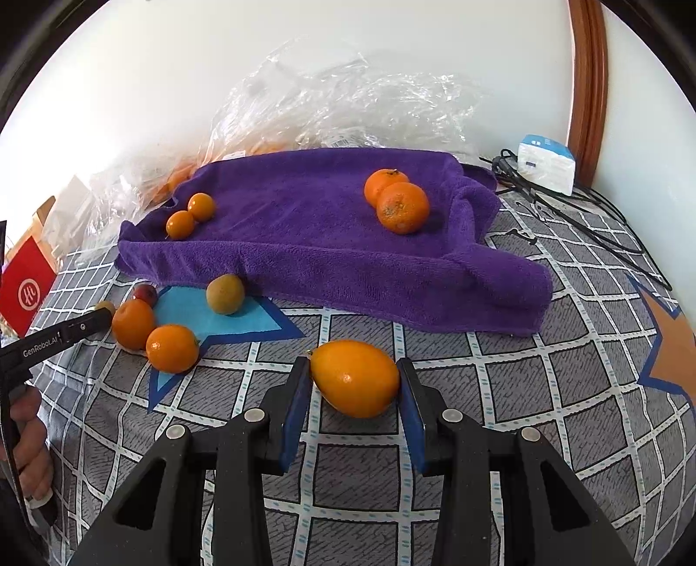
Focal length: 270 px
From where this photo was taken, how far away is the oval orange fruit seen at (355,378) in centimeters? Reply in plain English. Approximately 9.9 centimetres.
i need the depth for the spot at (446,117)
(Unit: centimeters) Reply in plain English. 30.7 centimetres.
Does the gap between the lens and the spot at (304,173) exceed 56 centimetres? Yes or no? No
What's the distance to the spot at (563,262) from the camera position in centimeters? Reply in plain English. 17.4 centimetres or so.
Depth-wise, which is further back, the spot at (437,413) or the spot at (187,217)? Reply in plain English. The more distant is the spot at (187,217).
